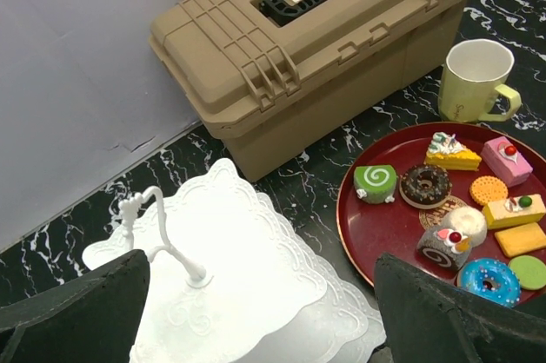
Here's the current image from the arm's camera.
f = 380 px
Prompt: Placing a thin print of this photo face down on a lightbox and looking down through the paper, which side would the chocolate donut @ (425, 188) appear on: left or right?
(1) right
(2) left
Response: (2) left

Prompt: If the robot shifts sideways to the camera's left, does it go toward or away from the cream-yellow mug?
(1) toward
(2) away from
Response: (2) away from

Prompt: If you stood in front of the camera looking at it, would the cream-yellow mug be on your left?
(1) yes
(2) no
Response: (1) yes

